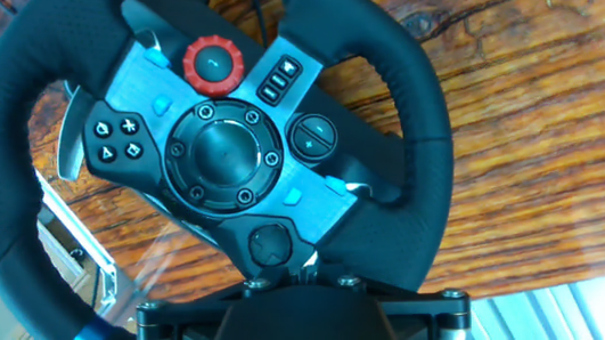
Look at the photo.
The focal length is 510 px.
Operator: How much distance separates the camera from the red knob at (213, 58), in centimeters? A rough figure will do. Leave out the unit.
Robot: 31
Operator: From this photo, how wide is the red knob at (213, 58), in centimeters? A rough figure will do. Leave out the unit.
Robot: 3
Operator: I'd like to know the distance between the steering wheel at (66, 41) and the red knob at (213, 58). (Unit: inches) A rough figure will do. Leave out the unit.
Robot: 3
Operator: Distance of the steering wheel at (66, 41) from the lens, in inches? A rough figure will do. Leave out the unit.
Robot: 11
